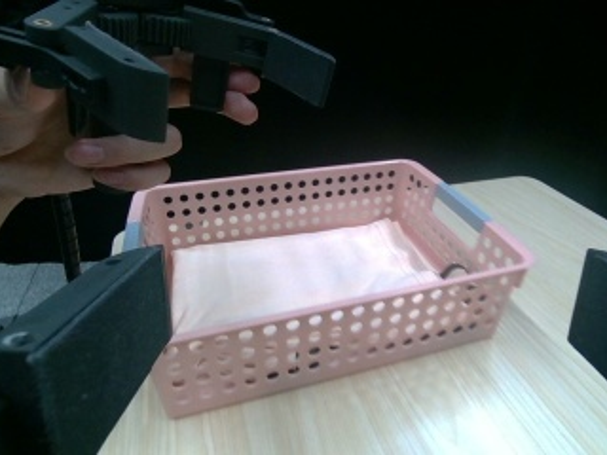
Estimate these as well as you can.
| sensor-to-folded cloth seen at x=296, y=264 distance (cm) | 43.1 |
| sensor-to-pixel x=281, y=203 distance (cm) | 44.7 |
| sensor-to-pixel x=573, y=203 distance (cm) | 56.0 |
